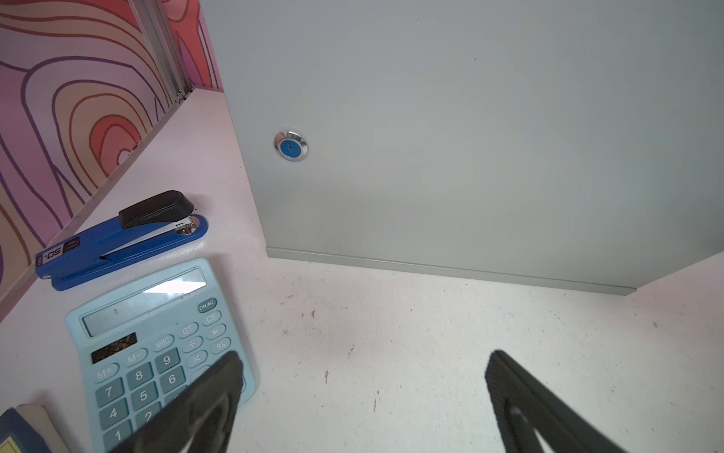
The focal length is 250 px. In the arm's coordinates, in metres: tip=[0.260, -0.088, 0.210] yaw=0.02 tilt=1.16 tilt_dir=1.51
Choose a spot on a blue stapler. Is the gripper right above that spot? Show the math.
Blue stapler: pixel (154, 225)
Going straight down, the gripper lands at: (325, 415)
Gap right in the picture ≈ -0.211 m
Gap up in the picture ≈ 0.164 m
Picture right, in the arm's axes = (cos(yaw), sin(yaw)) = (cos(0.02), sin(0.02)) = (1.000, 0.020)
Picture up, in the arm's axes = (-sin(yaw), cos(yaw)) = (-0.020, 1.000)
Move = gap right * picture right + gap up * picture up = -0.211 * (1.000, 0.020) + 0.164 * (-0.020, 1.000) = (-0.214, 0.160) m
Goal = tip + move = (0.260, -0.088) + (-0.214, 0.160) = (0.046, 0.072) m
Length of the move = sqrt((-0.214)^2 + 0.160^2) = 0.267 m
Lined up (within 0.02 m)? 0.267 >= 0.02, so no
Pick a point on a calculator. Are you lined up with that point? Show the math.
Calculator: pixel (152, 332)
Going straight down, the gripper lands at: (325, 415)
Gap right in the picture ≈ -0.172 m
Gap up in the picture ≈ 0.059 m
Picture right, in the arm's axes = (cos(yaw), sin(yaw)) = (cos(0.02), sin(0.02)) = (1.000, 0.020)
Picture up, in the arm's axes = (-sin(yaw), cos(yaw)) = (-0.020, 1.000)
Move = gap right * picture right + gap up * picture up = -0.172 * (1.000, 0.020) + 0.059 * (-0.020, 1.000) = (-0.173, 0.056) m
Goal = tip + move = (0.260, -0.088) + (-0.173, 0.056) = (0.087, -0.032) m
Length of the move = sqrt((-0.173)^2 + 0.056^2) = 0.182 m
Lined up (within 0.02 m)? 0.182 >= 0.02, so no
